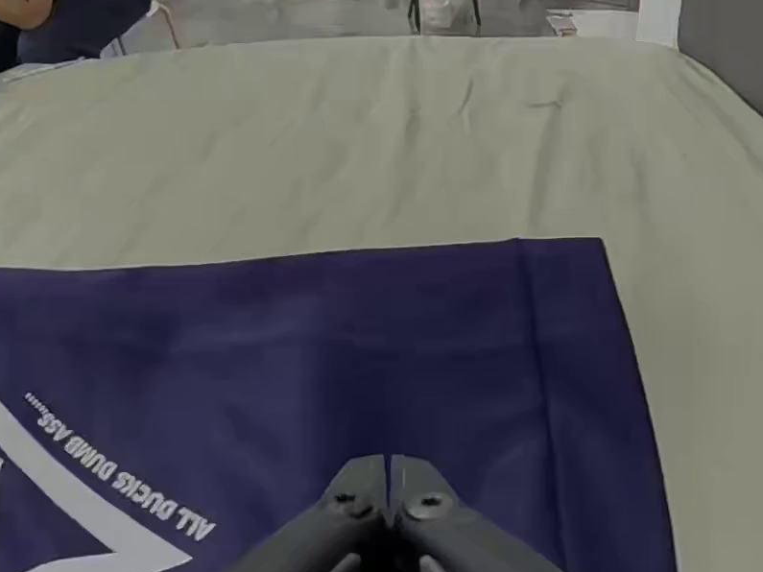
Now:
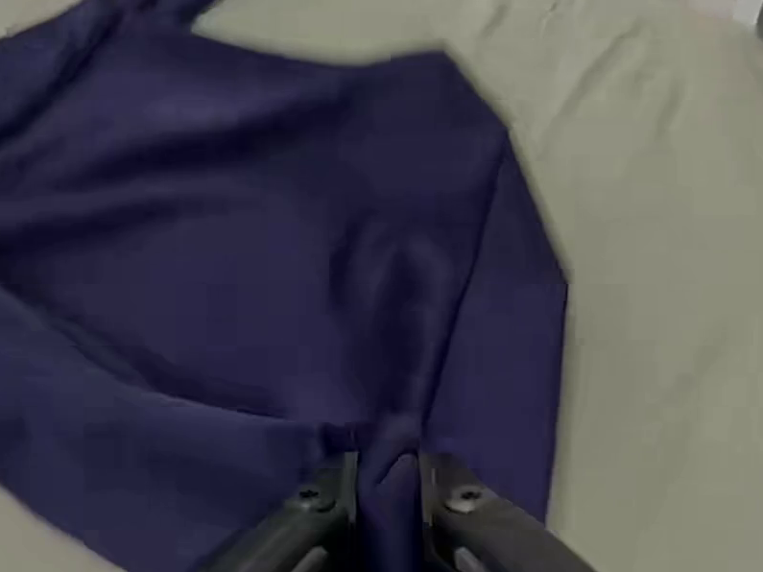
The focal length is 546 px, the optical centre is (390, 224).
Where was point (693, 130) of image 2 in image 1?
[678, 202]
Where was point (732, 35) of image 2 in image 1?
[666, 69]
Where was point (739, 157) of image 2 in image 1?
[738, 220]
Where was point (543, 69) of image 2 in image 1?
[487, 177]
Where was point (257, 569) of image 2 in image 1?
on the gripper
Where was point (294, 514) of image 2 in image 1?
on the gripper
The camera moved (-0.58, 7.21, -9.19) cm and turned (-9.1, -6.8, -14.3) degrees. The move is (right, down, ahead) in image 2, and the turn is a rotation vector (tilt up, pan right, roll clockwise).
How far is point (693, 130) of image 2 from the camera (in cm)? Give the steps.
Match in image 1: (678, 202)
Lens distortion: too large to triangulate
Depth by eye ≈ 44.6 cm
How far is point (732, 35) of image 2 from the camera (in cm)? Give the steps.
Match in image 1: (666, 69)
Lens distortion: too large to triangulate
Depth by eye ≈ 67.8 cm
